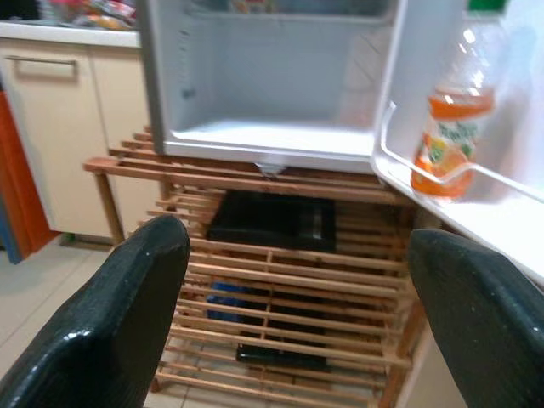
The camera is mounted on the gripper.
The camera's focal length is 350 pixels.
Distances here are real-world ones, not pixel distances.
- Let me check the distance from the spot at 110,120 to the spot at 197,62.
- approx 518 mm
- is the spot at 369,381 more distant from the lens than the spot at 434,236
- yep
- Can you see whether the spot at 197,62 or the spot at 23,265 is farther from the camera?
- The spot at 23,265, I'd say.
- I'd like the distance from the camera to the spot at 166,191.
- 813 mm from the camera.
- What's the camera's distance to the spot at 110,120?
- Roughly 1006 mm from the viewpoint.
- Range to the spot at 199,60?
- 621 mm from the camera.
